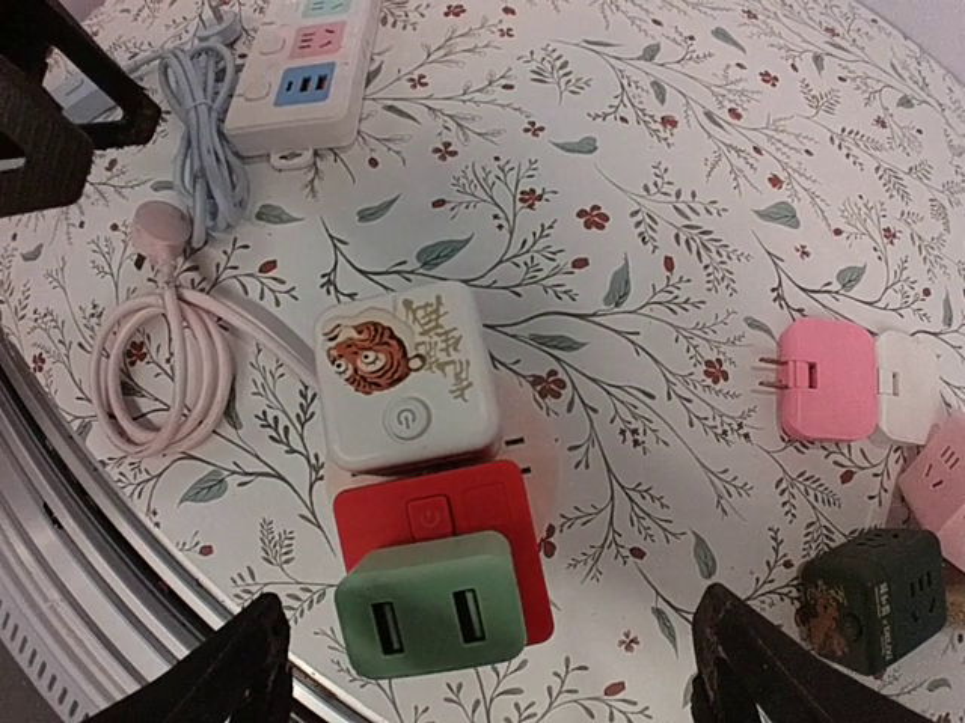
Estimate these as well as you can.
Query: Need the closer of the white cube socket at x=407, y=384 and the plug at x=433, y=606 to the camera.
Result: the plug
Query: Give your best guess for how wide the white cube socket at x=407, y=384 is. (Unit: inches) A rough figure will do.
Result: approximately 2 in
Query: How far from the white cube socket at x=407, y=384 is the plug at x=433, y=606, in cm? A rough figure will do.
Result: approximately 7 cm
